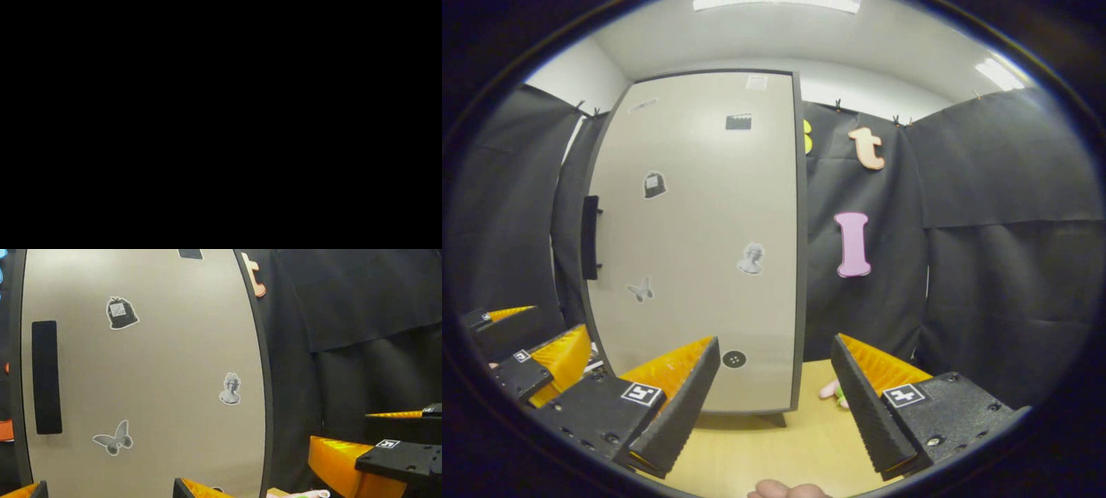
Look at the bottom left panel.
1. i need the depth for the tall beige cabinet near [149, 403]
0.302 meters
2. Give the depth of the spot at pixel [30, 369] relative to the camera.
0.226 meters
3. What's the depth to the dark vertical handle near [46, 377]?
0.221 meters
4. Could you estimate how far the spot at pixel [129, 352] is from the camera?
0.295 meters
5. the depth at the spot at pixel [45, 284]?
0.244 meters
